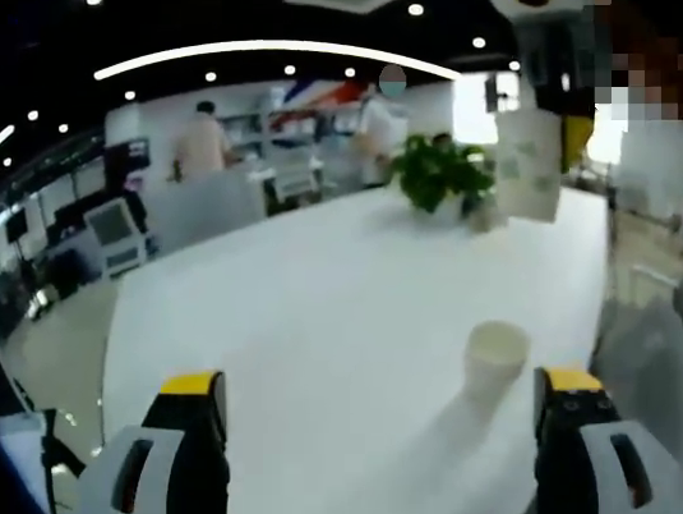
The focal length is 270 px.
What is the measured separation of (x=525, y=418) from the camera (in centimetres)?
24.0

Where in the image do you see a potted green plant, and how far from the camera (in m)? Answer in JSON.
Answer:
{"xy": [444, 182], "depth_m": 0.778}

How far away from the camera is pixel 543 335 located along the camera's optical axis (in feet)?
1.177

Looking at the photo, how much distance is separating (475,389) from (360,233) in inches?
26.73

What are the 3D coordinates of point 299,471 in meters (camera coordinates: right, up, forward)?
(-0.056, -0.243, 0.238)

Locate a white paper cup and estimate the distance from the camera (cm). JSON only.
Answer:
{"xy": [495, 359], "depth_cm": 22.9}

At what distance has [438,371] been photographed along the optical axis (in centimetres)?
35.2

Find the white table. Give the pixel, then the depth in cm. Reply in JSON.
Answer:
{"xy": [318, 313], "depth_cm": 51.9}

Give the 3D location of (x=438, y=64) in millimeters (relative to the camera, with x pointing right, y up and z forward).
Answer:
(1914, 4076, 4422)

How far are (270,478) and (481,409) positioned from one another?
0.900ft

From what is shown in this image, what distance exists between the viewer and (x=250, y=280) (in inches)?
26.65

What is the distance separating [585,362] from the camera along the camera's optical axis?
276mm

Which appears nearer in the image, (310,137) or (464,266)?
(464,266)

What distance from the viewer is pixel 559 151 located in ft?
0.464

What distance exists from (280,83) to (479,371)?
593.1 cm

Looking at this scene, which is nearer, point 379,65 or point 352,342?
point 352,342

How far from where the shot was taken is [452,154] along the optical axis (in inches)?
29.81

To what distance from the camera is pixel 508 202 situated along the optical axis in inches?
7.02

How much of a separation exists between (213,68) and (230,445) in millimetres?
5669

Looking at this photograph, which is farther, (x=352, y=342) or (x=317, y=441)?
(x=352, y=342)
